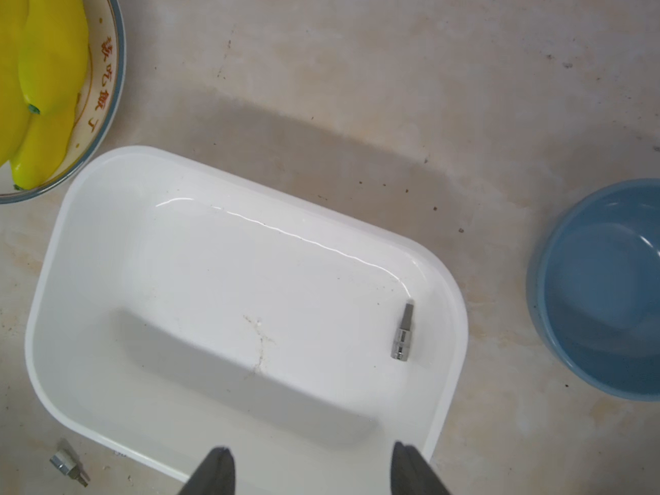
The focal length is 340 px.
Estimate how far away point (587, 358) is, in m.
0.216
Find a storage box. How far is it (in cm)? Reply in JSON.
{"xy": [70, 277], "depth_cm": 21.6}
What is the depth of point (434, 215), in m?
0.245
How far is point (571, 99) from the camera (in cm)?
23.6
